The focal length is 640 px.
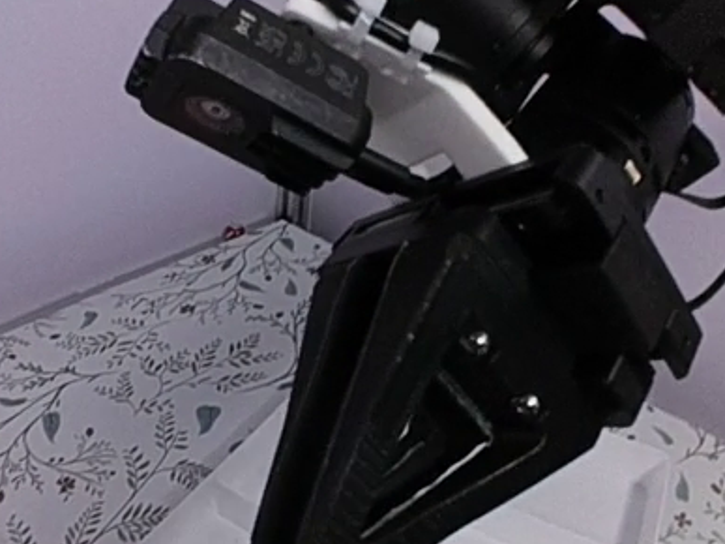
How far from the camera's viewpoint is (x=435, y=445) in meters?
0.161

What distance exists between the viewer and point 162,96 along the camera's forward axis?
0.137 metres

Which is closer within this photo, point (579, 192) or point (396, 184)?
point (579, 192)

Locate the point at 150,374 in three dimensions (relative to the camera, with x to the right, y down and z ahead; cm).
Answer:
(-16.9, 8.1, 48.7)

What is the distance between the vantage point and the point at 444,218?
0.488ft

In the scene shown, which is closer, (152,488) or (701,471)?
(152,488)

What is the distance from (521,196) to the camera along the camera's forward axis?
13.9 cm

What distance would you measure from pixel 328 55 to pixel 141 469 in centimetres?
35.4

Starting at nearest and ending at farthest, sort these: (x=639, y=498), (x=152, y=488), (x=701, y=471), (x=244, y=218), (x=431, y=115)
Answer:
(x=431, y=115) < (x=152, y=488) < (x=639, y=498) < (x=701, y=471) < (x=244, y=218)

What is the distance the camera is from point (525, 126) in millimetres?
188

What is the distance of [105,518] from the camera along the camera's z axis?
36.3cm

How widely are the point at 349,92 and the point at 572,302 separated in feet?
0.225

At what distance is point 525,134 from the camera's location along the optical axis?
18.3 cm

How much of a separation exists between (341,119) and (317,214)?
2.108 feet

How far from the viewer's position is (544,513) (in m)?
0.401

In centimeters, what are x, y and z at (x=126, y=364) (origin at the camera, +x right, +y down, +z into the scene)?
(-19.2, 7.5, 49.2)

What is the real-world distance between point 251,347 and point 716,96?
434 mm

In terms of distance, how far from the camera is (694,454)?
46.9 cm

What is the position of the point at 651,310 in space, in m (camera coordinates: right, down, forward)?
(0.066, 0.009, 0.136)

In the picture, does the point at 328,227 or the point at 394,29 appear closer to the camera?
the point at 394,29

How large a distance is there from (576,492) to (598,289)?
339mm

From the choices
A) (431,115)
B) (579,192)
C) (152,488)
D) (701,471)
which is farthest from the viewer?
(701,471)

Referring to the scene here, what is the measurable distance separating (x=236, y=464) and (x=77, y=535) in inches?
4.45
